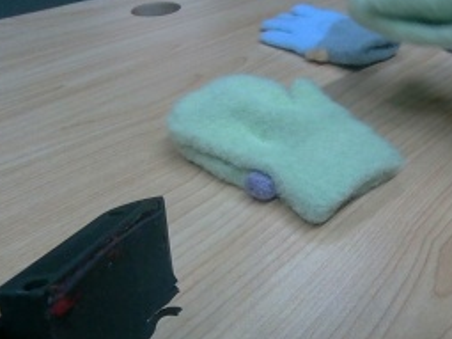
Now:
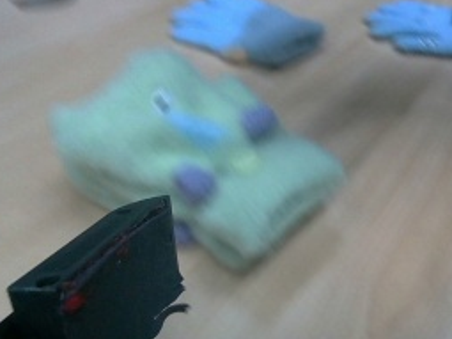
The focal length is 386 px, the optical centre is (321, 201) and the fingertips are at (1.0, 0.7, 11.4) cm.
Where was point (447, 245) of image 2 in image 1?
out of view
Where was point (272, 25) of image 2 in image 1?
[352, 36]
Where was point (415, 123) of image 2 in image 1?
out of view
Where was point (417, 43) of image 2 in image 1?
out of view
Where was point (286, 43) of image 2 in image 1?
[365, 51]
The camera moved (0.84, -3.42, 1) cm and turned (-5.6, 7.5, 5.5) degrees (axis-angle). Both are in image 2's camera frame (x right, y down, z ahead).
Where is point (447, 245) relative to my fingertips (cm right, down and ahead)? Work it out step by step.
Same point in image 1: out of view, so can't triangulate
Depth ≈ 17.2 cm
Right of the camera = (x − centre x) × depth / focal length = (447 − 321) × 17.2 / 386 = 5.6 cm
Down from the camera = (y − centre y) × depth / focal length = (245 − 201) × 17.2 / 386 = 2.0 cm
From the fingertips = (right, down, depth) − fingertips = (5.6, 2.0, 17.2) − (1.0, 0.7, 11.4) = (4.6, 1.3, 5.8) cm
Would closing now pinch that exact spot? no
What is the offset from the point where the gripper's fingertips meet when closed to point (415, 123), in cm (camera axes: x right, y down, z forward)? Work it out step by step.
Same point in image 1: out of view, so can't triangulate
Depth ≈ 23.3 cm
Right of the camera = (x − centre x) × depth / focal length = (415 − 321) × 23.3 / 386 = 5.7 cm
Down from the camera = (y − centre y) × depth / focal length = (123 − 201) × 23.3 / 386 = -4.7 cm
From the fingertips = (right, down, depth) − fingertips = (5.7, -4.7, 23.3) − (1.0, 0.7, 11.4) = (4.7, -5.4, 11.9) cm
Would closing now pinch that exact spot? no
